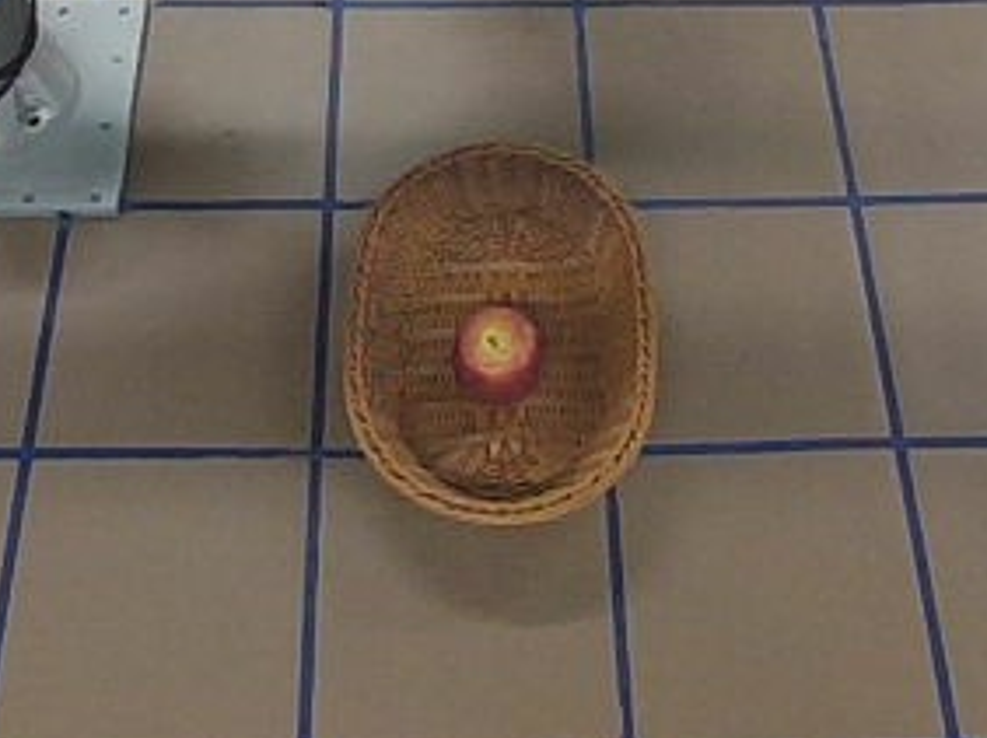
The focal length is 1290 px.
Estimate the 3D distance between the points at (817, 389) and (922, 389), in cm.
8.8
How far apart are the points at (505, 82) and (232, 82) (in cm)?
26.6
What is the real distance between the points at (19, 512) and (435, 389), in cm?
35.1
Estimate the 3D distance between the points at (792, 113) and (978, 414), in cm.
33.0
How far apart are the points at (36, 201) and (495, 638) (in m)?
0.570
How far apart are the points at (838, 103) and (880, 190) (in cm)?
10.2
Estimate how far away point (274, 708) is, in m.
0.965
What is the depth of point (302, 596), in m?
1.005
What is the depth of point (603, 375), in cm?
107.0
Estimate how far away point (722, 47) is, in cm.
127.0
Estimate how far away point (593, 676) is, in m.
0.972
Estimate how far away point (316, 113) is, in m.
1.234
